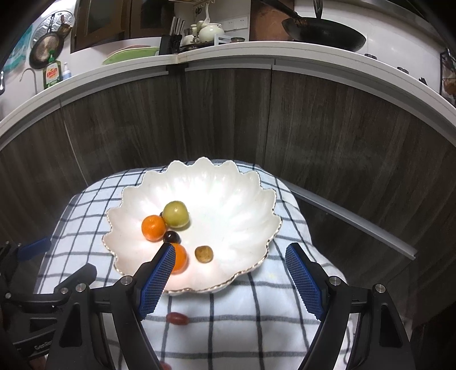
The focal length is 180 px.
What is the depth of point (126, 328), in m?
0.044
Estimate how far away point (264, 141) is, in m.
0.481
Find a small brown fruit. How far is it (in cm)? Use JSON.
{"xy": [203, 254], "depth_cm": 24.3}
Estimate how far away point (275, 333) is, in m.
0.168
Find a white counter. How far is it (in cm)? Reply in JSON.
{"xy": [228, 56], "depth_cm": 37.6}
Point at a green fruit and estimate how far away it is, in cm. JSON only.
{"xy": [176, 214], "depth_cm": 28.0}
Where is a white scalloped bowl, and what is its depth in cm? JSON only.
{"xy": [242, 199], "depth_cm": 33.5}
